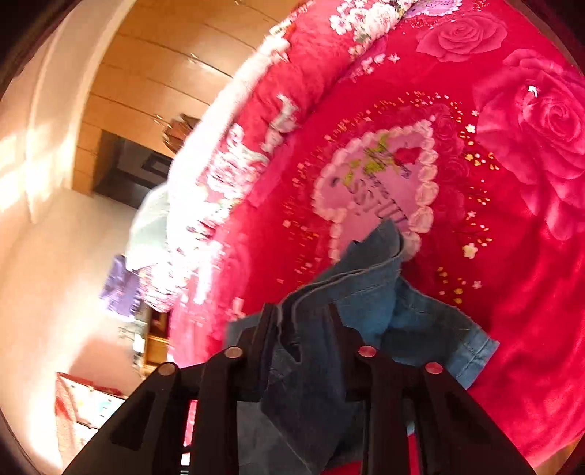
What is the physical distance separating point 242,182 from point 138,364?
2.06 metres

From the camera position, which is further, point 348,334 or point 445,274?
point 445,274

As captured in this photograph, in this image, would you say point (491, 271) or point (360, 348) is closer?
point (360, 348)

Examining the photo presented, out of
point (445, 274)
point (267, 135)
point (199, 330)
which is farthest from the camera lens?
point (199, 330)

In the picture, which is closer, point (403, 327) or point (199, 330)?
point (403, 327)

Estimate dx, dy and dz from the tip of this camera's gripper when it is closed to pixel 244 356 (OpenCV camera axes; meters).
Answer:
(-0.021, 0.002, -0.053)

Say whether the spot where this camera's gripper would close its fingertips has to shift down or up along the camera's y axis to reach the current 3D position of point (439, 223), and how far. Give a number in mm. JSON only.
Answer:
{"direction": "up", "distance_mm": 64}

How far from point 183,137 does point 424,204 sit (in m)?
2.68

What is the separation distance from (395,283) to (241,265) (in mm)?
378

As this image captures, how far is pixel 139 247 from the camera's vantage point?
907 millimetres

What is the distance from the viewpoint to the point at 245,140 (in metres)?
0.51

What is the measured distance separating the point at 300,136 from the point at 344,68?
22.5 cm

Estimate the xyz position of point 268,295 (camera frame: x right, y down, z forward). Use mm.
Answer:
(-51, 72, 370)

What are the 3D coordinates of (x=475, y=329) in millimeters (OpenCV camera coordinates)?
(119, 52, 110)

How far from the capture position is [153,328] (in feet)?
5.61

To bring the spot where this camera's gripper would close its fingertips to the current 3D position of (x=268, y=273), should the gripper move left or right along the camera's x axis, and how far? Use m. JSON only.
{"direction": "left", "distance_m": 0.054}

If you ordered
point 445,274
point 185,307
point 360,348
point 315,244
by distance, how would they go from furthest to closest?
point 185,307, point 315,244, point 445,274, point 360,348

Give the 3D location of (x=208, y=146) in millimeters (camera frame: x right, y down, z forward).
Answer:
(-252, -296, 545)

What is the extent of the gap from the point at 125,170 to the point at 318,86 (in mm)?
3868

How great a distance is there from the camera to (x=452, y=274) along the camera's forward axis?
0.512 ft

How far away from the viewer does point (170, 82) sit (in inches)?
62.05

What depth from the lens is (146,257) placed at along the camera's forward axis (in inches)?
36.13

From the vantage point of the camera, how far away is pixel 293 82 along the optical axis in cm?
41.3

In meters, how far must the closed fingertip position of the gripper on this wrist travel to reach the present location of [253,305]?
0.29

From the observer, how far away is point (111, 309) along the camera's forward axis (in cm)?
143.5

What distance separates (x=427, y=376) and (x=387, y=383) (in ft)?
0.06

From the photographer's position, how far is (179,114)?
1913 millimetres
